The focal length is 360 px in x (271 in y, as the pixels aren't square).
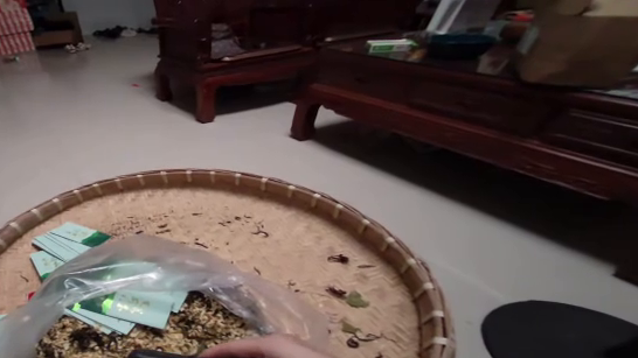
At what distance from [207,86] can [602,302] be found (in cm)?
176.5

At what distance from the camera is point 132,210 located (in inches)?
27.14

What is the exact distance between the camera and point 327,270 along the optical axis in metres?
0.634

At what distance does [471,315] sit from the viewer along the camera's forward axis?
4.058ft

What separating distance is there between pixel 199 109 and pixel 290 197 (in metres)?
1.537

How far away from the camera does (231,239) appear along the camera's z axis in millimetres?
652

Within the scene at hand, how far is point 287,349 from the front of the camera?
29.3 cm

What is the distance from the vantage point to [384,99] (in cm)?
173.9

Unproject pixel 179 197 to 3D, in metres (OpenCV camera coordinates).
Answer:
(-0.272, 0.046, 0.745)

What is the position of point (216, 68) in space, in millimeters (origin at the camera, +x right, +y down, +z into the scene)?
(-495, -759, 1933)

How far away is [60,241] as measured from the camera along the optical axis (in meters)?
0.551

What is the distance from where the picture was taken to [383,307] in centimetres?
58.3

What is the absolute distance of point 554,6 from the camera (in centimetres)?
130.4

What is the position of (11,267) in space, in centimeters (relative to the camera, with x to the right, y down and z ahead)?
(-51.1, 20.5, 48.5)
